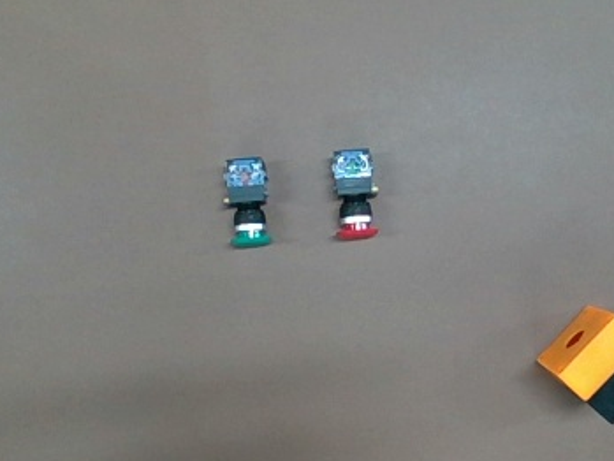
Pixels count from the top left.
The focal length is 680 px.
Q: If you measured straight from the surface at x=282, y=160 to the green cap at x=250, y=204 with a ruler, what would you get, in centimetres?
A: Roughly 5.3 centimetres in a straight line.
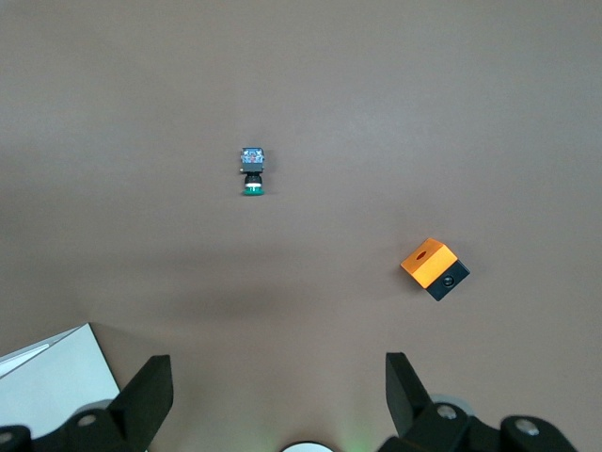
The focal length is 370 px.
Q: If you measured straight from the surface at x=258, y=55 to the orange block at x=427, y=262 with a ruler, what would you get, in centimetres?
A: Roughly 44.3 centimetres in a straight line.
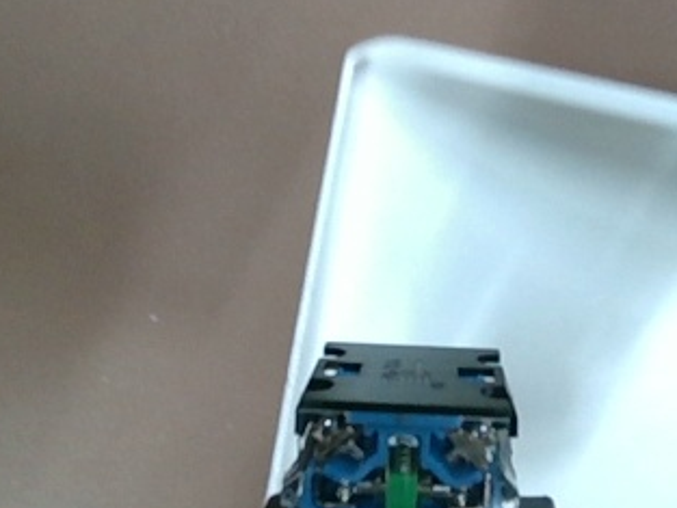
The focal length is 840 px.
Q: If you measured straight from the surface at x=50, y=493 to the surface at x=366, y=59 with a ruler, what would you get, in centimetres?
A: Roughly 28.6 centimetres in a straight line.
